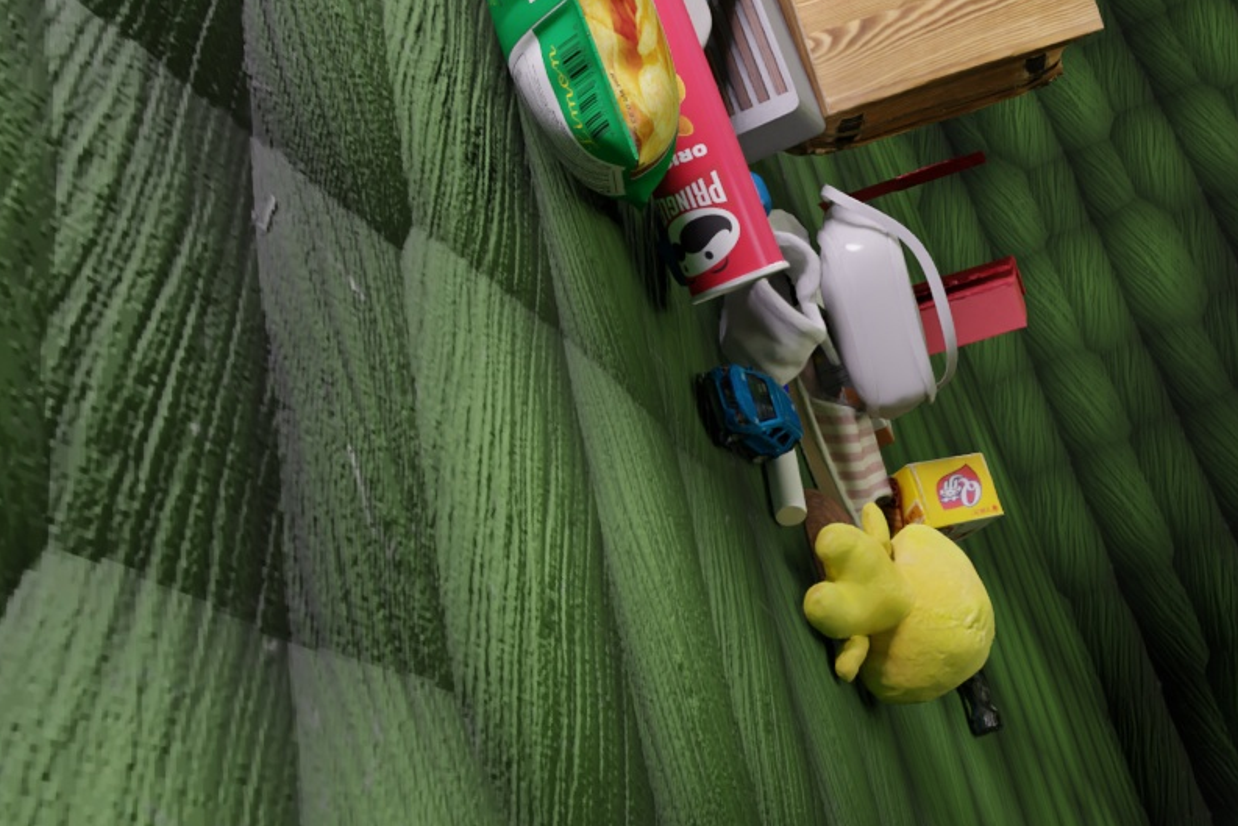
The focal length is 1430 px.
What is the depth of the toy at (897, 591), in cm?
105.1
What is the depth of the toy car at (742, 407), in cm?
98.6
